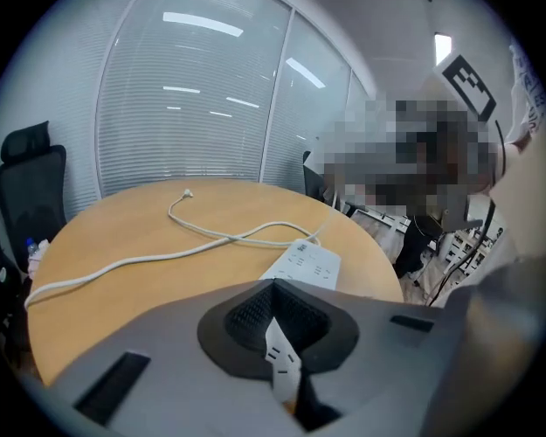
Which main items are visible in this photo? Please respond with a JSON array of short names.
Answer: ["wooden table", "white power strip", "white cable", "black office chair", "glass partition with blinds", "ceiling lights", "black-and-white square marker", "grey and black device"]
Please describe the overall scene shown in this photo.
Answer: The photo shows an indoor space, apparently an office, viewed through a wide-angle camera with part of a grey and black device in the foreground. A white power strip and its cable rest on a light wooden table, with a dark chair to the left and glass partitions with blinds behind. An area on the right side of the image is pixelated.
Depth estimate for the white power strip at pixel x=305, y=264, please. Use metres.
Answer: 0.189 m
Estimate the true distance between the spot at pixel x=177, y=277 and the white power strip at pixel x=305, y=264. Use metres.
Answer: 0.182 m
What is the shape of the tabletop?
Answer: The tabletop appears to be round.
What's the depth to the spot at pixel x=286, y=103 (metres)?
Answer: 0.813 m
